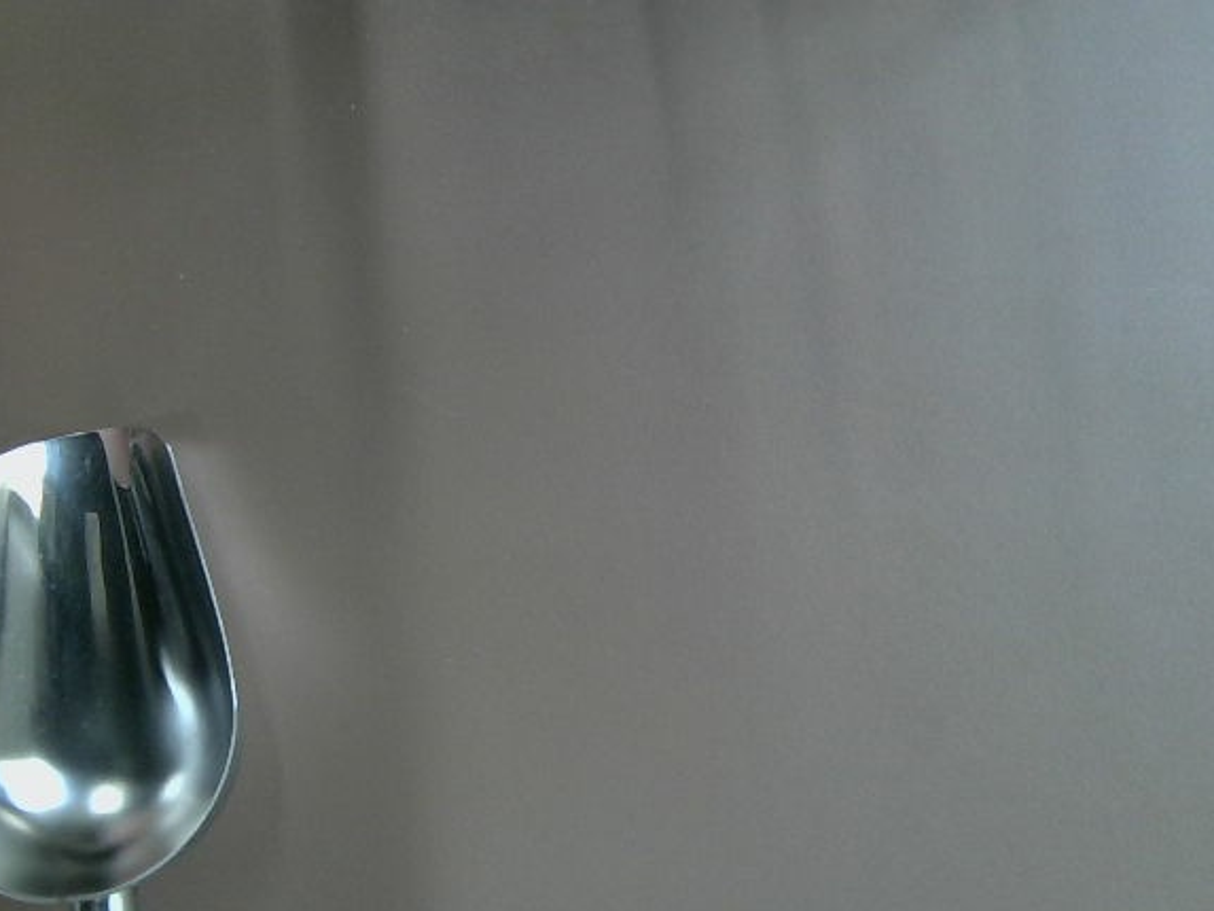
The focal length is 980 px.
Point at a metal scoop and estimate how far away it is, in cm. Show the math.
Pixel: (79, 704)
Edges: (57, 901), (113, 432)
Span in the image = √((113 - 57)² + (901 - 432)²) = 472 px
True span ≈ 14.5 cm
Distance from the camera = focal length × true span / span in the image = 980 × 14.5 / 472 = 30.1 cm
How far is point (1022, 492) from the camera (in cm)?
33.9
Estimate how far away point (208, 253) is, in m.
0.339
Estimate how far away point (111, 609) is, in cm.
31.4
